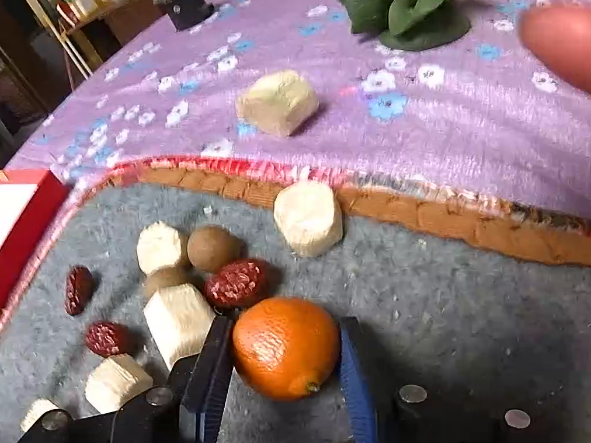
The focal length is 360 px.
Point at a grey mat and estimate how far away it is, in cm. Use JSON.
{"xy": [507, 331], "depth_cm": 10.3}
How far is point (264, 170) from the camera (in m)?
0.18
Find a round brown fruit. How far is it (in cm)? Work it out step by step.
Pixel: (214, 247)
Edge pixels: (189, 260), (233, 234)
Size in the image = √((233 − 189)² + (260 − 234)²) = 51 px
Actual size ≈ 2.2 cm
Distance from the camera = focal length × actual size ÷ size in the image = 360 × 2.2 ÷ 51 = 15.5 cm
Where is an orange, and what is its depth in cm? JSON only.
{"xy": [285, 348], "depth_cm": 10.3}
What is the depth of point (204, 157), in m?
0.20
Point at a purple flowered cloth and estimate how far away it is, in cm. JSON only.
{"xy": [448, 125], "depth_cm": 16.7}
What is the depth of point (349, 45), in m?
0.25
